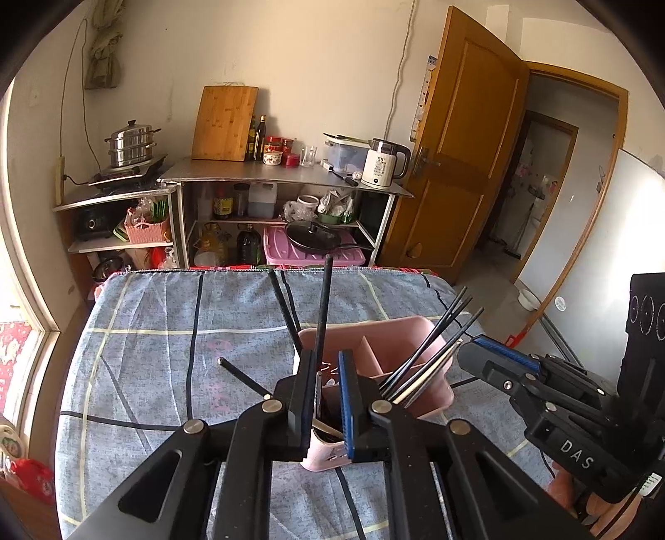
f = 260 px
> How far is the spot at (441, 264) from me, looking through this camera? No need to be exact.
about 1.77 metres
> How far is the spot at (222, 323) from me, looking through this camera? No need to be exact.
about 0.37 metres
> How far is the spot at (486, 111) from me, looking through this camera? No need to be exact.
about 1.03 metres
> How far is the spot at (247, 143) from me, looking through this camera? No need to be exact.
about 1.17 metres
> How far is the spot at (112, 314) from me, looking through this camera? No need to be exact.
about 0.32 metres
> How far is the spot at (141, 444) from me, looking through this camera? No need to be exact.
about 0.20 metres
